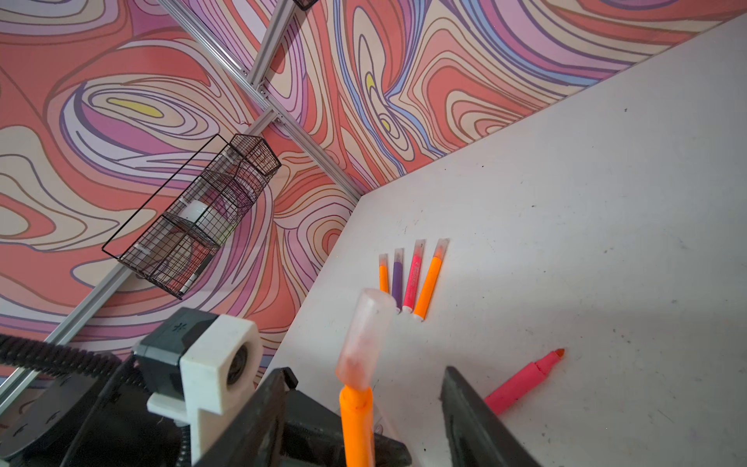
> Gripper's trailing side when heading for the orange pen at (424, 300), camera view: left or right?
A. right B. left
B
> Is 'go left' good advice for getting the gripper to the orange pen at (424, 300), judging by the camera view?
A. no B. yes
A
